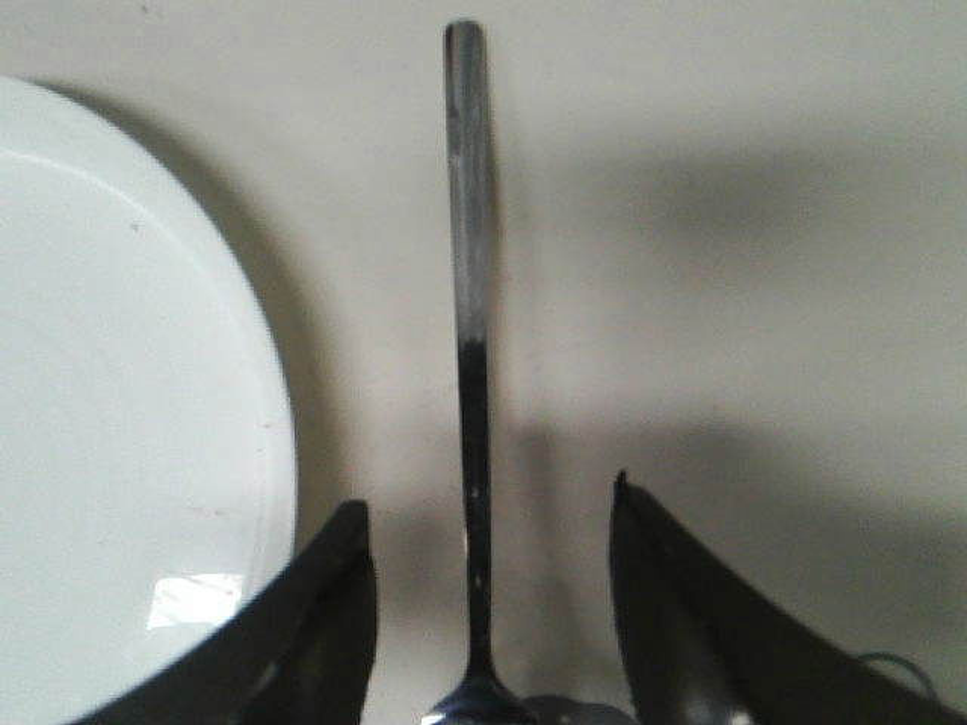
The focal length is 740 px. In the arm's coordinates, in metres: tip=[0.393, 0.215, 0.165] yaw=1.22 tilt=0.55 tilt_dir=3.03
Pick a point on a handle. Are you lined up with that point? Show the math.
Handle: at (473, 301)
Going straight down, the gripper lands at: (527, 528)
Gap right in the image ≈ -0.010 m
Gap up in the image ≈ 0.050 m
Image right, in the arm's axes = (cos(yaw), sin(yaw)) = (cos(1.22), sin(1.22)) = (0.344, 0.939)
Image up, in the arm's axes = (-sin(yaw), cos(yaw)) = (-0.939, 0.344)
Move = gap right · image right + gap up · image up = -0.010 · (0.344, 0.939) + 0.050 · (-0.939, 0.344) = (-0.050, 0.008) m
Target = tip + move = (0.393, 0.215) + (-0.050, 0.008) = (0.343, 0.223) m
Distance to move = √((-0.050)² + 0.008²) = 0.051 m
Lined up (within 0.02 m)? 0.051 ≥ 0.02, so no
